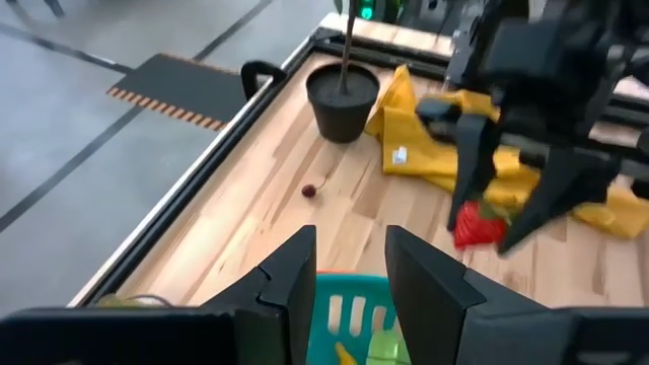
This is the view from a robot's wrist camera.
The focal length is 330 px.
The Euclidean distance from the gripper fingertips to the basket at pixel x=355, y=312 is 332 mm.
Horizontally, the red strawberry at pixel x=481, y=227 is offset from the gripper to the right.
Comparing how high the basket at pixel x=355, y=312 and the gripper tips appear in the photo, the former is lower.
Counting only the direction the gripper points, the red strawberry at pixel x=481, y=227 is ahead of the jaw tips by 97 mm.
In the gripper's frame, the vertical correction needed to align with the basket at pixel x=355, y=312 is 234 mm down.
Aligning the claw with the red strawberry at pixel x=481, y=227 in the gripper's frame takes 91 mm right and 44 mm down.
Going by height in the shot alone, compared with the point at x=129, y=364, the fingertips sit higher.
